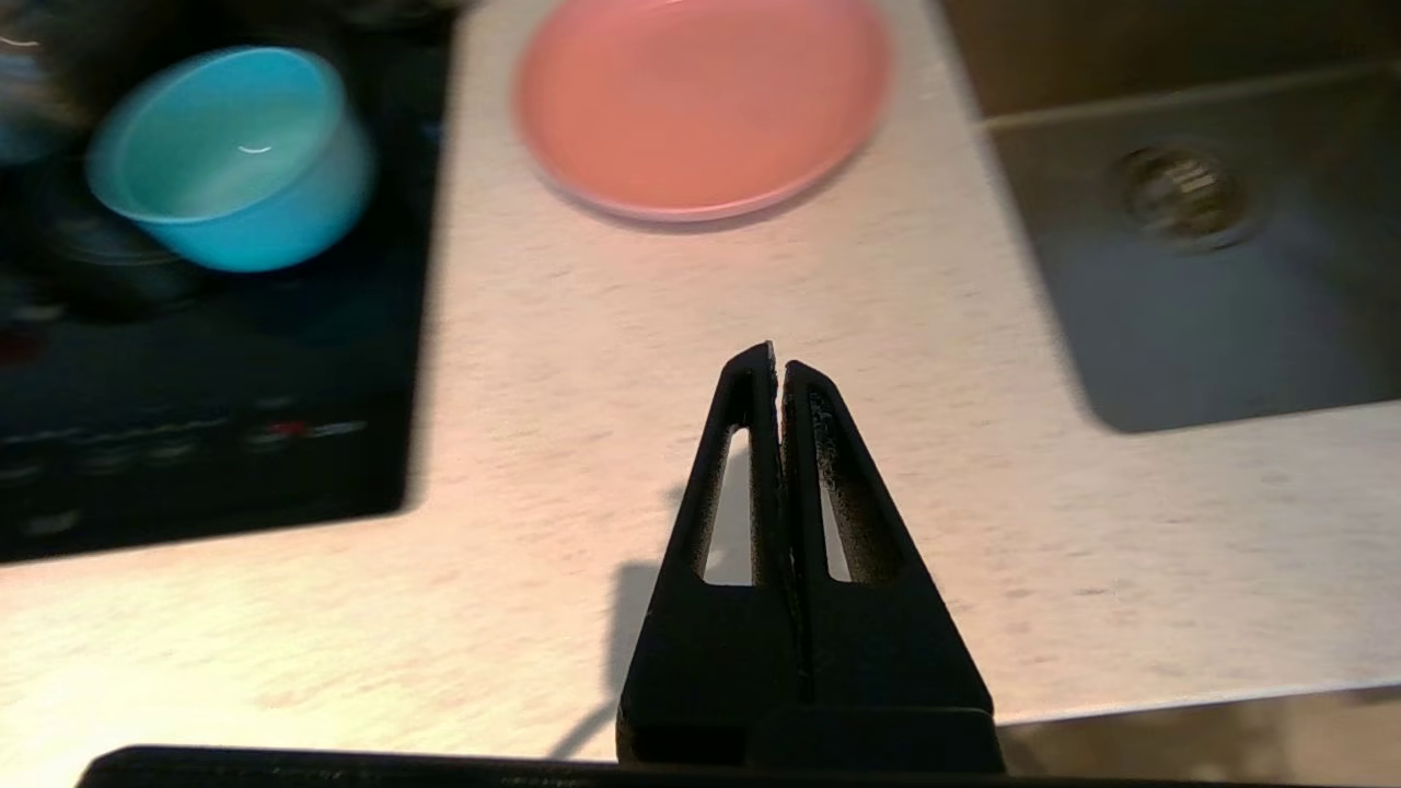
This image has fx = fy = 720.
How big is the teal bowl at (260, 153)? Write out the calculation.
Actual span ≈ 11.5 cm
Endpoints: (120, 215), (355, 112)
Apparent span = √((355 − 120)² + (215 − 112)²) = 257 px
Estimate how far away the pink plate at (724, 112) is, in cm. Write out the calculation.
Actual span ≈ 19.2 cm
Endpoints: (514, 112), (880, 112)
Apparent span = 880 − 514 = 366 px
Distance = focal length × actual span / apparent span = 720 × 19.2 / 366 = 37.8 cm
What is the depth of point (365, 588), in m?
0.30
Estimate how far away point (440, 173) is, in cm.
39.3
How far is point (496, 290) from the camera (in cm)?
35.5
